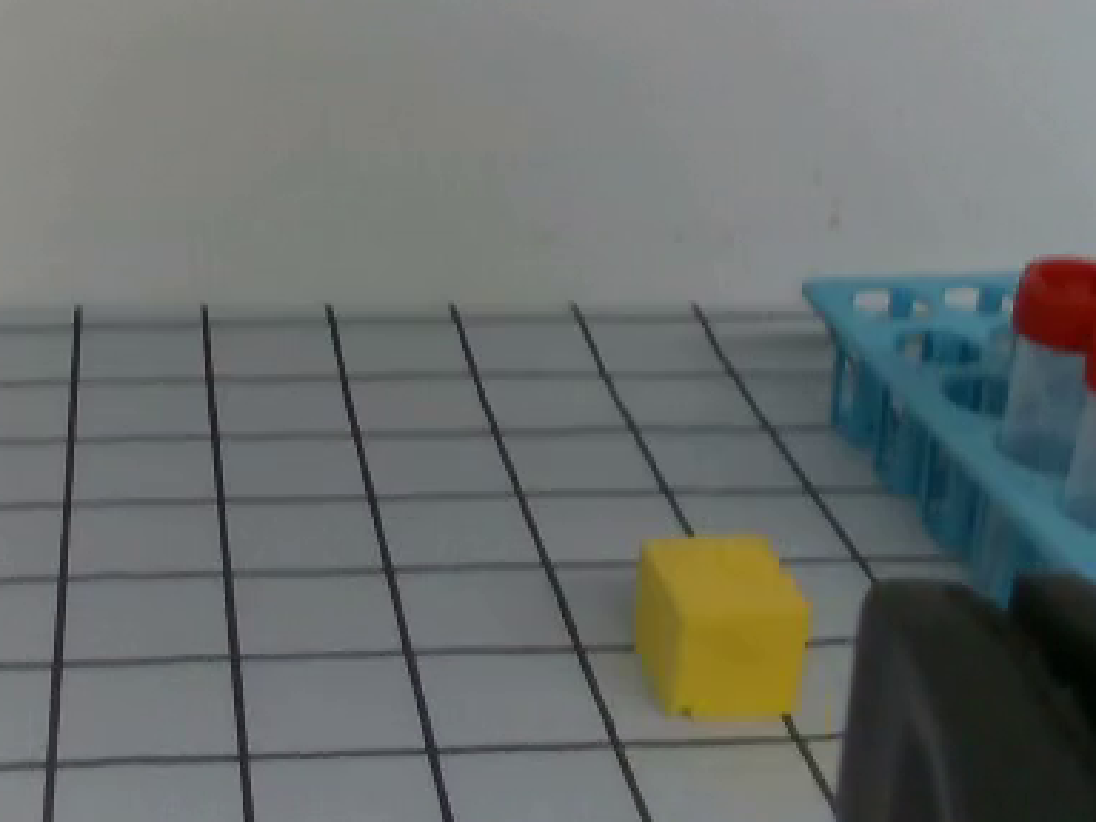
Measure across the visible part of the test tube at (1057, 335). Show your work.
Actual size ≈ 6.6 cm
Edge pixels: (1013, 455), (1086, 260)
Size in pixels = √((1086 − 1013)² + (455 − 260)²) = 208 px
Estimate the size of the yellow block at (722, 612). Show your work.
Actual size ≈ 5.1 cm
Edge pixels: (722, 538), (722, 717)
Size in pixels = 717 − 538 = 179 px
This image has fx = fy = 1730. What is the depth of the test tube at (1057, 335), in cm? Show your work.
Depth = focal length × actual size / size in pixels = 1730 × 6.6 / 208 = 54.9 cm
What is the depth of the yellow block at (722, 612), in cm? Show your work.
Depth = focal length × actual size / size in pixels = 1730 × 5.1 / 179 = 49.3 cm
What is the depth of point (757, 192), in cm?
74.2
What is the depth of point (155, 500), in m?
0.603
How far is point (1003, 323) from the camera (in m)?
0.631
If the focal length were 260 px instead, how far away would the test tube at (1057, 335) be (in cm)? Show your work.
Depth = focal length × actual size / size in pixels = 260 × 6.6 / 208 = 8.2 cm
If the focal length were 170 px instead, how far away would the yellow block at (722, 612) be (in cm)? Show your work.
Depth = focal length × actual size / size in pixels = 170 × 5.1 / 179 = 4.8 cm
